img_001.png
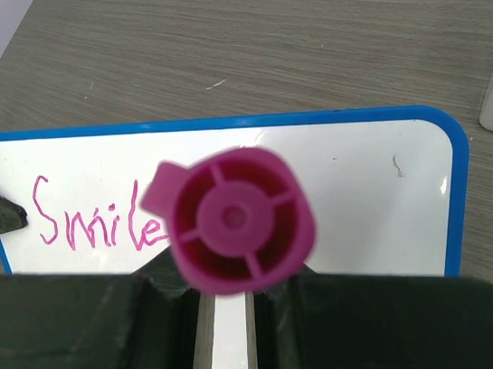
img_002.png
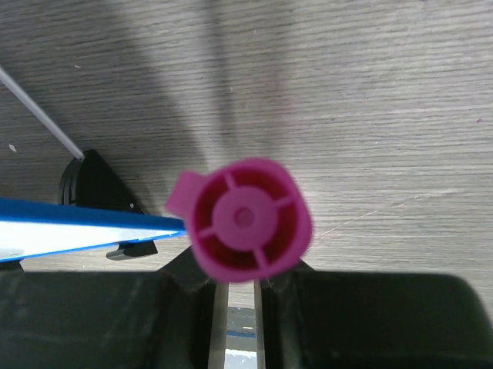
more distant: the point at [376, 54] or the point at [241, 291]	The point at [241, 291]
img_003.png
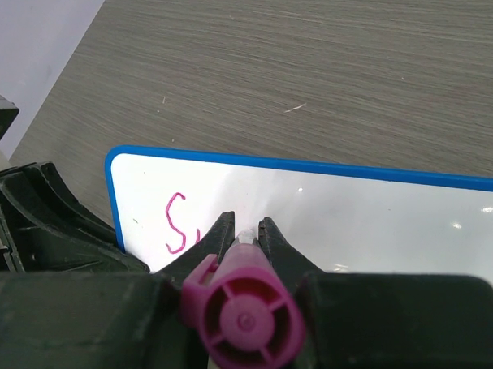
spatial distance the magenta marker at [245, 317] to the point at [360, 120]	31 centimetres
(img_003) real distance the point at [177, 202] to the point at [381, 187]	13 centimetres
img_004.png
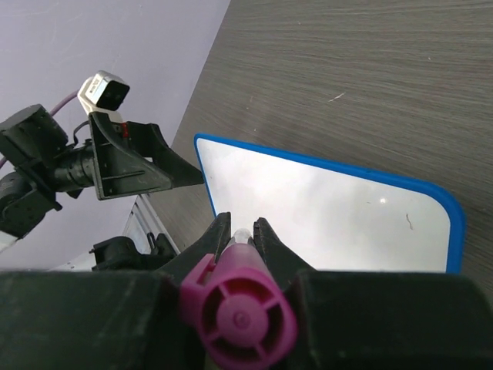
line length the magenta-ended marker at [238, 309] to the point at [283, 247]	5 centimetres
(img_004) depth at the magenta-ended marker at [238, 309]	5 centimetres
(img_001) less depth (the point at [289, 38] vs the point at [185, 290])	The point at [185, 290]
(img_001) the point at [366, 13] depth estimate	32 centimetres
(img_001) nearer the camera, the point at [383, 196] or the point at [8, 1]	The point at [383, 196]
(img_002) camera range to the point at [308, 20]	11 centimetres
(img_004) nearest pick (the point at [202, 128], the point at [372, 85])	The point at [372, 85]
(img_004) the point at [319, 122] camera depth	41 centimetres
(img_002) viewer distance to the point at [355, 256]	21 centimetres
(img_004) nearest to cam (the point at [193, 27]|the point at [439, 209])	The point at [439, 209]
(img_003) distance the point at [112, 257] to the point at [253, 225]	12 centimetres
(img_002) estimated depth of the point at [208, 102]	14 centimetres
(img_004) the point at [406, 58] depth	34 centimetres
